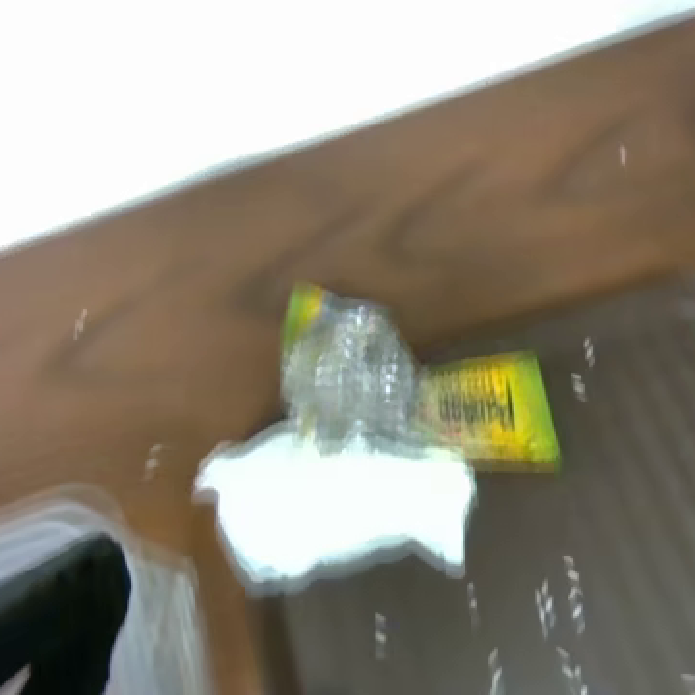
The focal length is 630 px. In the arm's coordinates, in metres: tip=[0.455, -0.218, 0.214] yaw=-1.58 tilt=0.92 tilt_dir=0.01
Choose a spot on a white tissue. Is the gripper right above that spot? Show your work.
White tissue: pixel (321, 514)
Going straight down, the gripper lands at: (445, 632)
Offset right in the picture ≈ -0.058 m
Offset up in the picture ≈ 0.049 m
Picture right, in the arm's axes = (cos(yaw), sin(yaw)) = (cos(-1.58), sin(-1.58)) = (-0.009, -1.000)
Picture up, in the arm's axes = (-sin(yaw), cos(yaw)) = (1.000, -0.009)
Move = offset right * picture right + offset up * picture up = -0.058 * (-0.009, -1.000) + 0.049 * (1.000, -0.009) = (0.050, 0.058) m
Target = tip + move = (0.455, -0.218) + (0.050, 0.058) = (0.505, -0.160) m
Length of the move = sqrt(0.050^2 + 0.058^2) = 0.077 m
Lined up (within 0.02 m)? 0.077 >= 0.02, so no
